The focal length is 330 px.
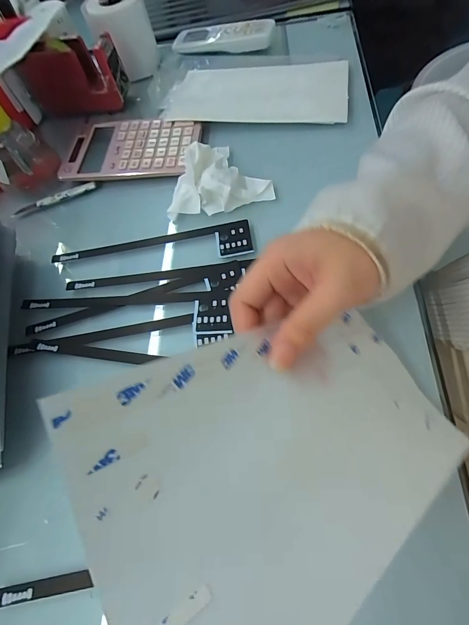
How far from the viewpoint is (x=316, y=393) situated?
0.697 feet

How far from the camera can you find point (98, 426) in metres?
0.137

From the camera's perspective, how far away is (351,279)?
19.6cm

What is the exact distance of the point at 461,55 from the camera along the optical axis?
0.776 meters

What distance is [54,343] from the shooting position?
322 mm

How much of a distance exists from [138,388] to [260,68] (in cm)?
52.2

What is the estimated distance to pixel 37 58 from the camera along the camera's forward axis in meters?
0.457

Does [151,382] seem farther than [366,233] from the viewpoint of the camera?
No

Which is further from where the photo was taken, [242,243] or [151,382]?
[242,243]

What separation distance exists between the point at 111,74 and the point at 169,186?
0.624ft

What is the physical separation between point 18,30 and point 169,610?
2.414ft

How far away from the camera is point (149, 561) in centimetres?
12.8

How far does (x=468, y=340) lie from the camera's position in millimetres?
298

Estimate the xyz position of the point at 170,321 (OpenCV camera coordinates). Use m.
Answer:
(-0.061, 0.009, 0.318)

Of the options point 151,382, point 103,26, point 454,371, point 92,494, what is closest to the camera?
point 92,494

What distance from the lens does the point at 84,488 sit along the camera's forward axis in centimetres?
12.8

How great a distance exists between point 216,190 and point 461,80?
9.08 inches

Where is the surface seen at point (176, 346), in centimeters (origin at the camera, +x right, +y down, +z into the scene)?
(-5.3, 3.1, 30.4)

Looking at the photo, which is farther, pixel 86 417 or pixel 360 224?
pixel 360 224

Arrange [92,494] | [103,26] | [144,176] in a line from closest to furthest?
[92,494]
[144,176]
[103,26]

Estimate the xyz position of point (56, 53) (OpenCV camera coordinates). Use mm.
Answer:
(-242, -352, 454)
